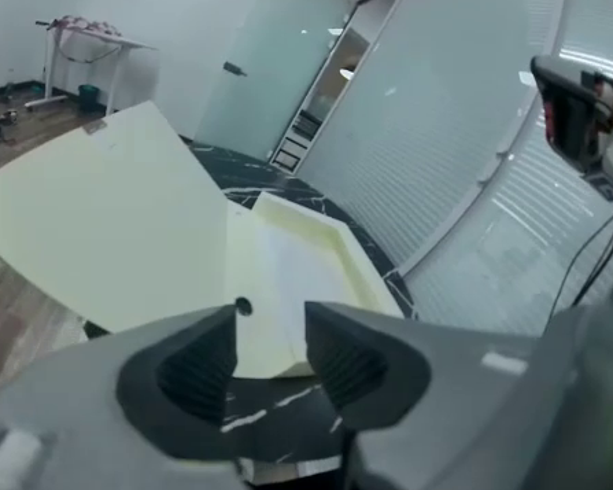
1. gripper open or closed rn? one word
Open
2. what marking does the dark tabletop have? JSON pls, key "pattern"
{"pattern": "white marble-like veins"}
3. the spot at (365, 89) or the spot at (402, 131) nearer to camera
spot at (402, 131)
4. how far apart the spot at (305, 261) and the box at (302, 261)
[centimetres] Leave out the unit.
0.8
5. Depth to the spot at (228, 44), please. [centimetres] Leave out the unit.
124.7
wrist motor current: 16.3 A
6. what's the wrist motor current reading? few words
16.3 A
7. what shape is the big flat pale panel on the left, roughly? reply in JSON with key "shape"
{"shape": "rectangular"}
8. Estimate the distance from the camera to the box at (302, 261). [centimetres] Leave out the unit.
38.9
